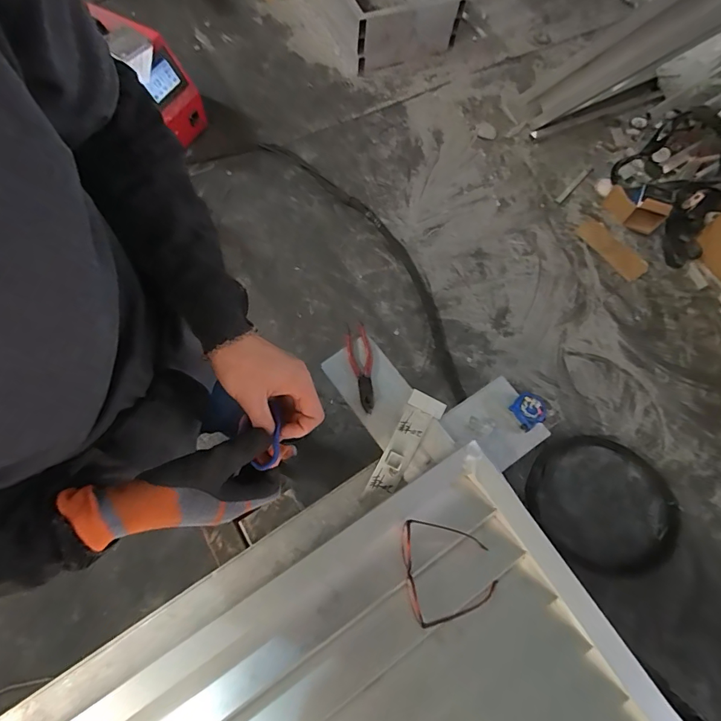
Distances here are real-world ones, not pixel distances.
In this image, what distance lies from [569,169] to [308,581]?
1903mm

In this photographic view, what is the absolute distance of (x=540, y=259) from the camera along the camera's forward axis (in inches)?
65.34

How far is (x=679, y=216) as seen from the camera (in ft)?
5.326

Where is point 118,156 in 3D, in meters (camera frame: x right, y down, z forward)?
(-0.210, -0.178, 0.359)

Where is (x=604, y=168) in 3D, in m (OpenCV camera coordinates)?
(1.080, -0.850, 1.827)

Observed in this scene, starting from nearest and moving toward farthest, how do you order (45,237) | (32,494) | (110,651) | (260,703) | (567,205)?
1. (45,237)
2. (32,494)
3. (260,703)
4. (110,651)
5. (567,205)

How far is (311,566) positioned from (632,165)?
2021mm

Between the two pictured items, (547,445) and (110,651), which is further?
(547,445)

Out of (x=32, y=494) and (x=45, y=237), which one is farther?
(x=32, y=494)

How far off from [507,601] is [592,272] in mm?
1409

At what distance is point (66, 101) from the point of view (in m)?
0.287

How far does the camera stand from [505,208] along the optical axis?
177.3 cm

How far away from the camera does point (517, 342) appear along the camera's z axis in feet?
5.117

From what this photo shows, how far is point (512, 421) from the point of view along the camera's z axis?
803mm

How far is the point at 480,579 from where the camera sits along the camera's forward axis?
659 millimetres

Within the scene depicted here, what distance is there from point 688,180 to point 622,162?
0.275 metres

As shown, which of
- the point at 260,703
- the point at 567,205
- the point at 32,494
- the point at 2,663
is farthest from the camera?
the point at 567,205

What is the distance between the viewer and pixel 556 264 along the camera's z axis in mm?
1647

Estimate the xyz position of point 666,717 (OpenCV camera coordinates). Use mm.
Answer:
(434, 505, 584)

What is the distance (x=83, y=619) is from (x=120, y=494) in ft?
3.888

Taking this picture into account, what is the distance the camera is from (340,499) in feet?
2.462

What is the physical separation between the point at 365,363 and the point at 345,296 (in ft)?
2.701

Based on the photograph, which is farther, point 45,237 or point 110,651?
point 110,651
